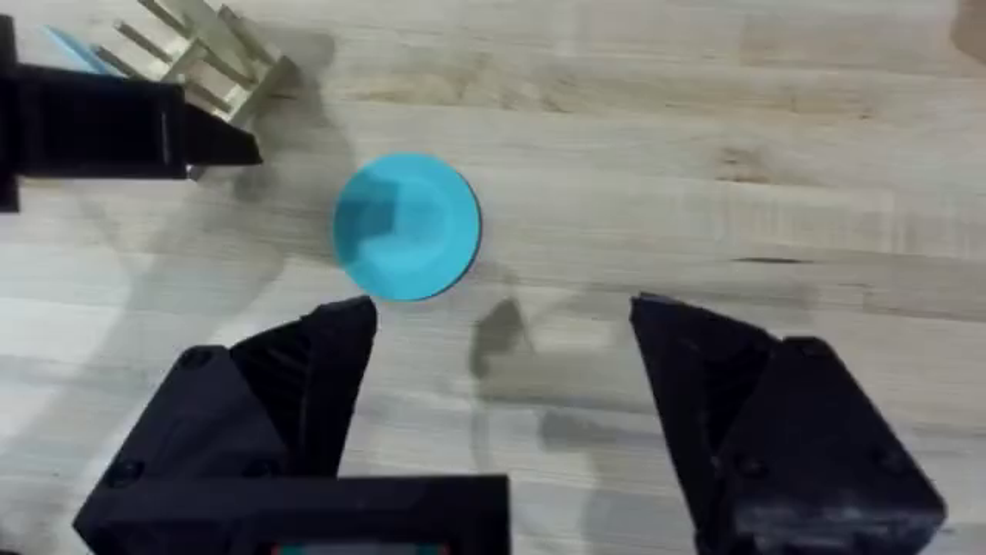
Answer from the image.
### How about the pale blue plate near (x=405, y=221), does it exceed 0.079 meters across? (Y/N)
Y

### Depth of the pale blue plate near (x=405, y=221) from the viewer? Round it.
0.43 meters

